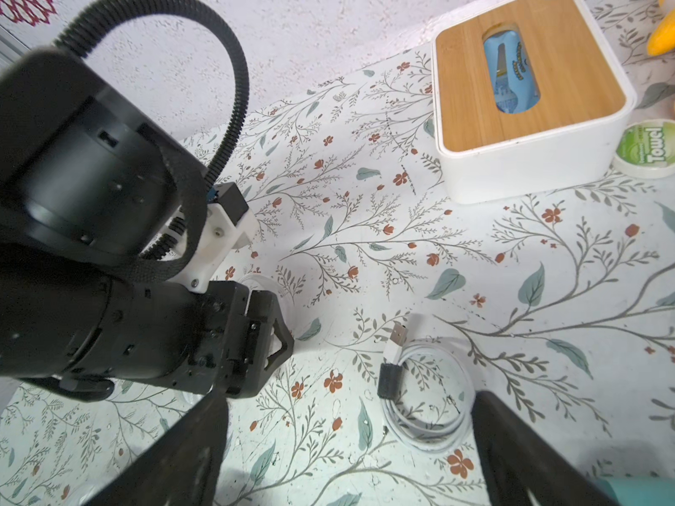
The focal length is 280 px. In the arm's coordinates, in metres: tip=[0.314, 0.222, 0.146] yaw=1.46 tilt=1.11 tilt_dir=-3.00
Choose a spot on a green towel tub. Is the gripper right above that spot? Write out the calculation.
Green towel tub: at (655, 146)
Where the gripper would land: (438, 431)
Error right in the image ≈ 0.186 m
Error up in the image ≈ 0.165 m
Image right, in the arm's axes = (cos(yaw), sin(yaw)) = (cos(1.46), sin(1.46)) = (0.111, 0.994)
Image up, in the arm's axes = (-sin(yaw), cos(yaw)) = (-0.994, 0.111)
Move = error right · image right + error up · image up = 0.186 · (0.111, 0.994) + 0.165 · (-0.994, 0.111) = (-0.143, 0.203) m
New position = tip + move = (0.314, 0.222) + (-0.143, 0.203) = (0.171, 0.425) m
Length of the move = √((-0.143)² + 0.203²) = 0.248 m
Lined up (within 0.02 m)? 0.248 ≥ 0.02, so no
